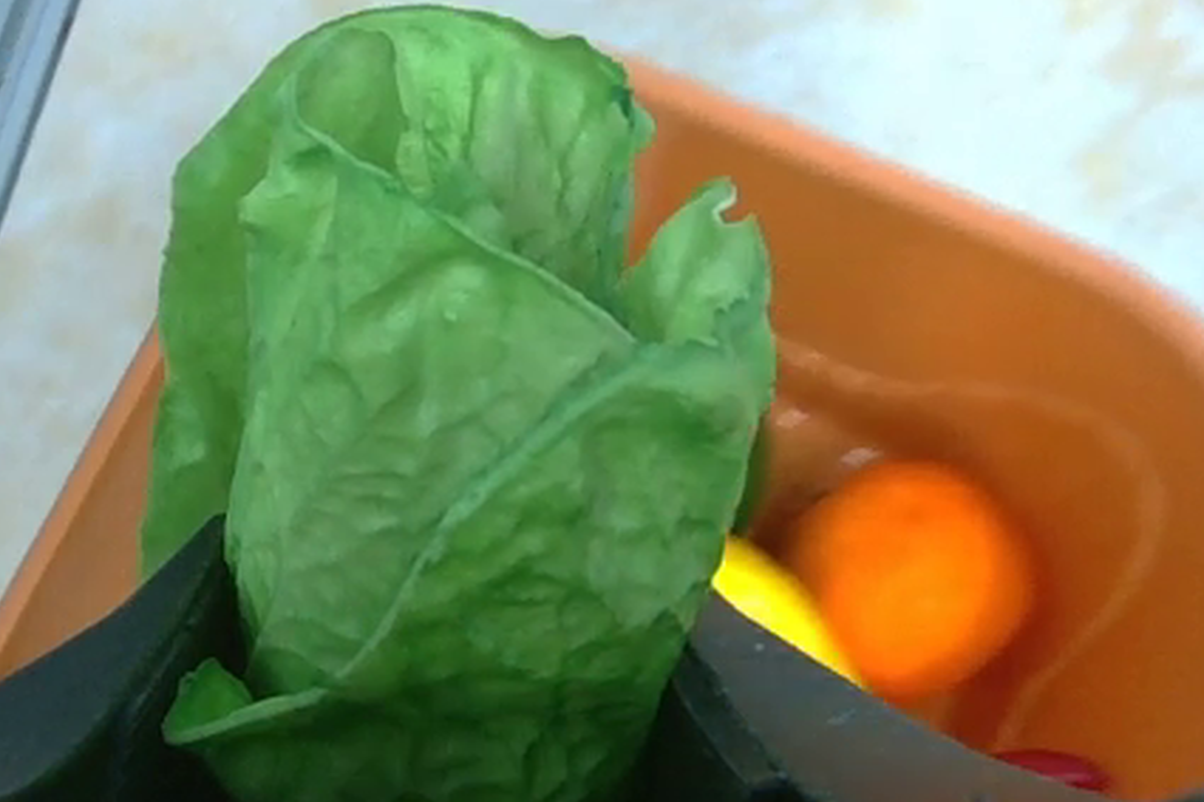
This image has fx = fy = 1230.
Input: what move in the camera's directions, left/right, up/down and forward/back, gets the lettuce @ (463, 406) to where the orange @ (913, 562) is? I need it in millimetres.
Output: 138 millimeters right; 51 millimeters down; 261 millimeters forward
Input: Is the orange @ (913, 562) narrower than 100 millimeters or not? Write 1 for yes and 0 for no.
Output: 1
